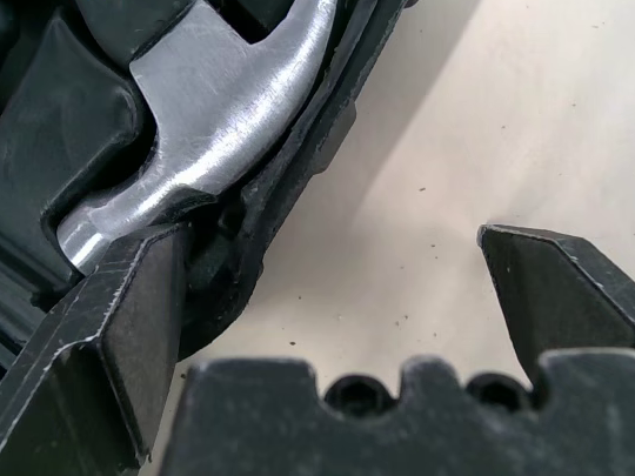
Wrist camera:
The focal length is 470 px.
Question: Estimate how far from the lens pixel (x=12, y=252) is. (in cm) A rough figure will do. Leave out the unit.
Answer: 12

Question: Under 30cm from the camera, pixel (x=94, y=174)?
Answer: Yes.

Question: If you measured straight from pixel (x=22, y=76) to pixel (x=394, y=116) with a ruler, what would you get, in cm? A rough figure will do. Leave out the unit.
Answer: 9

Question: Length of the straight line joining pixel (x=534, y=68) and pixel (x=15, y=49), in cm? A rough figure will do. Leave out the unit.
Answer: 13

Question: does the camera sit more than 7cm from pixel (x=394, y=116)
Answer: Yes.

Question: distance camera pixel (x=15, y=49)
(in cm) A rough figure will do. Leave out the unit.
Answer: 12

